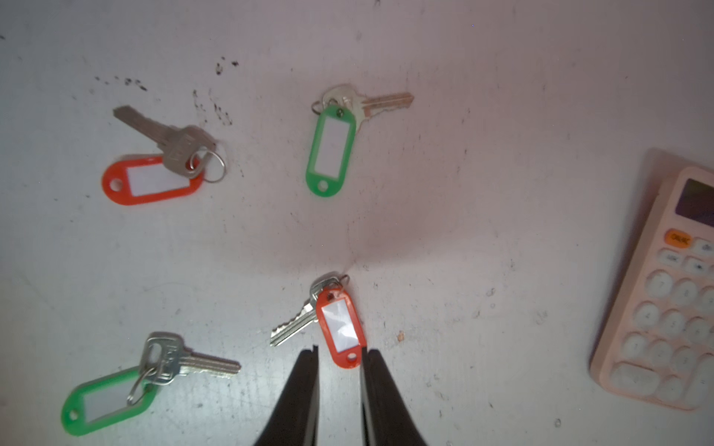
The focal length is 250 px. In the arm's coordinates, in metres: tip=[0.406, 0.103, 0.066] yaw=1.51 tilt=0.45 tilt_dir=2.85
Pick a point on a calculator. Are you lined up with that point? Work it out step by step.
Calculator: pixel (633, 349)
Where the gripper would land: (336, 309)
Error right in the image ≈ 0.191 m
Error up in the image ≈ -0.026 m
Image right, in the arm's axes = (cos(yaw), sin(yaw)) = (cos(1.51), sin(1.51)) = (0.061, 0.998)
Image up, in the arm's axes = (-sin(yaw), cos(yaw)) = (-0.998, 0.061)
Move = error right * image right + error up * image up = 0.191 * (0.061, 0.998) + (-0.026) * (-0.998, 0.061) = (0.038, 0.189) m
Goal = tip + move = (0.406, 0.103) + (0.038, 0.189) = (0.444, 0.292) m
Length of the move = sqrt(0.038^2 + 0.189^2) = 0.193 m
Lined up (within 0.02 m)? 0.193 >= 0.02, so no
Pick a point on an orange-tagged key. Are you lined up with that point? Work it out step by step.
Orange-tagged key: pixel (137, 181)
Where the gripper would land: (336, 309)
Error right in the image ≈ -0.108 m
Error up in the image ≈ 0.070 m
Image right, in the arm's axes = (cos(yaw), sin(yaw)) = (cos(1.51), sin(1.51)) = (0.061, 0.998)
Image up, in the arm's axes = (-sin(yaw), cos(yaw)) = (-0.998, 0.061)
Move = error right * image right + error up * image up = -0.108 * (0.061, 0.998) + 0.070 * (-0.998, 0.061) = (-0.076, -0.104) m
Goal = tip + move = (0.406, 0.103) + (-0.076, -0.104) = (0.330, -0.001) m
Length of the move = sqrt((-0.076)^2 + (-0.104)^2) = 0.129 m
Lined up (within 0.02 m)? 0.129 >= 0.02, so no
